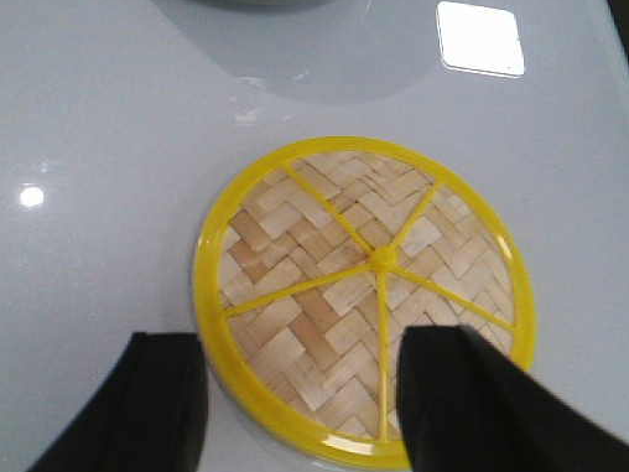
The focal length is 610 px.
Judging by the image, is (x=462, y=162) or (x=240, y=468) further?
(x=462, y=162)

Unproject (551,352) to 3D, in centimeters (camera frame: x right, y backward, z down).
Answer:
(15.7, -41.8, 7.7)

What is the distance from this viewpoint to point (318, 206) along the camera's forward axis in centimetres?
39.3

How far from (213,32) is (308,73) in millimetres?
84

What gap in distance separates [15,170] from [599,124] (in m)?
0.46

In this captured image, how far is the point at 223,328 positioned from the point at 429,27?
1.113 feet

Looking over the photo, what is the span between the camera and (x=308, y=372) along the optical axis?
348 mm

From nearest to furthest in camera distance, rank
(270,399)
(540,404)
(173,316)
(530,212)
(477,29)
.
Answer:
(540,404), (270,399), (173,316), (530,212), (477,29)

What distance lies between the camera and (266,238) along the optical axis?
1.245 ft

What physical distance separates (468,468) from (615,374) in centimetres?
38.6

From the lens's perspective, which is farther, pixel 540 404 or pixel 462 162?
pixel 462 162

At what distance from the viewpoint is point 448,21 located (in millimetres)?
549

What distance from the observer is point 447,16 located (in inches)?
21.72

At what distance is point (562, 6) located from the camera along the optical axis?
592mm

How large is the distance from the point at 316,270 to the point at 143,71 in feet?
0.70

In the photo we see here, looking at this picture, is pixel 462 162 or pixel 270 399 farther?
pixel 462 162

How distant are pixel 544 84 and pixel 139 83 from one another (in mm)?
342

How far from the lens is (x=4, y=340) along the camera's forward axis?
1.137ft

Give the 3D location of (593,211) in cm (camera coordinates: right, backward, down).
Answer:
(21.5, -48.2, -2.0)

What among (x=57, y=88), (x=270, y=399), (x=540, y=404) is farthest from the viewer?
(x=57, y=88)

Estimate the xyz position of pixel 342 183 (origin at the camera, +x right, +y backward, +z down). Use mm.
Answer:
(19, -408, -35)

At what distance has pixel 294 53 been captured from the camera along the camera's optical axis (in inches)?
19.43

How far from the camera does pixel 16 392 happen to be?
13.21 inches
